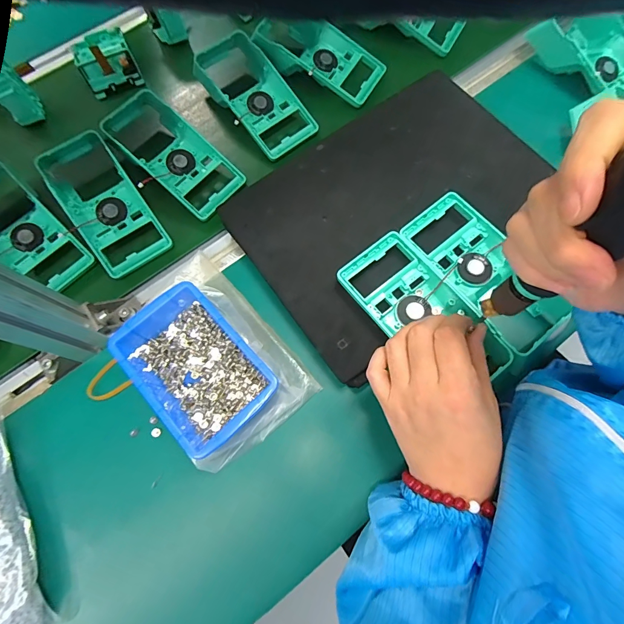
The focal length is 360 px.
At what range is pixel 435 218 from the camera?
14.46 inches

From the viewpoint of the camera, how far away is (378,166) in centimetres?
41.2

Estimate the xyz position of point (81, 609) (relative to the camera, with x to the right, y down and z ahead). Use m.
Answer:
(-0.204, 0.263, 0.322)

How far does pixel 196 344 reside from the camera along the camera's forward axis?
0.379 m

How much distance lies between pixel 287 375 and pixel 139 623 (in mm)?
253

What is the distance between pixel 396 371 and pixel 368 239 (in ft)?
0.581

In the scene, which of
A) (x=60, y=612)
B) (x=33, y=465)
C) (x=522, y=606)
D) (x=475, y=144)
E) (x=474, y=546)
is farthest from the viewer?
(x=475, y=144)

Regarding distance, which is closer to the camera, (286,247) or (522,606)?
(522,606)

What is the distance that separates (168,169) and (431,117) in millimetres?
328

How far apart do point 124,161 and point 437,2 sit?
2.349ft

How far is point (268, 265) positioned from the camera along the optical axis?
38.3 centimetres

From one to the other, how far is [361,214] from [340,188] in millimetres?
39

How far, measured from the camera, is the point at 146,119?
0.517 metres

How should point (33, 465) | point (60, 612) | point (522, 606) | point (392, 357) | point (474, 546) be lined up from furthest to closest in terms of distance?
point (33, 465) > point (60, 612) > point (392, 357) > point (474, 546) > point (522, 606)

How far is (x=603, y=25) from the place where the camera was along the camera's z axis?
0.463 meters

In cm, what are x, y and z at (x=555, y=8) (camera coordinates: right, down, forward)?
(46.0, -57.3, 66.0)

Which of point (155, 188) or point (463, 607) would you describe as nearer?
point (463, 607)

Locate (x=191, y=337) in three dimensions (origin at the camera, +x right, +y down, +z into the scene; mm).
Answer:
(-127, 26, 380)

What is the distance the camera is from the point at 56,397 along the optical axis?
0.407 metres

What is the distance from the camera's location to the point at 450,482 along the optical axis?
249 mm

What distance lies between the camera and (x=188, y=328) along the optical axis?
0.381 m

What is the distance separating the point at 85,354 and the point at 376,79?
50.5 centimetres

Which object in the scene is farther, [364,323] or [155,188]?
[155,188]
